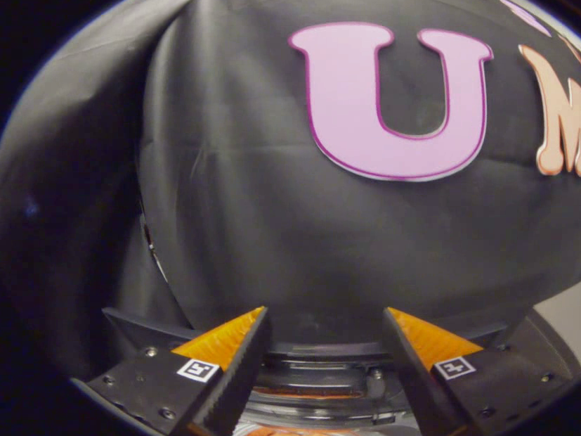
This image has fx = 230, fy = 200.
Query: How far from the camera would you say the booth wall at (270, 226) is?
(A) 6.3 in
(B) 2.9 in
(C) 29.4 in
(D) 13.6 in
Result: D
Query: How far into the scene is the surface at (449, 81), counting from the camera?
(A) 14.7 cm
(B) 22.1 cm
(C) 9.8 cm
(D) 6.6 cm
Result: B
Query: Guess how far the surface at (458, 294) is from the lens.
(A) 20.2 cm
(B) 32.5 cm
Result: B
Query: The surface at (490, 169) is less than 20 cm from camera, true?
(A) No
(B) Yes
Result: A
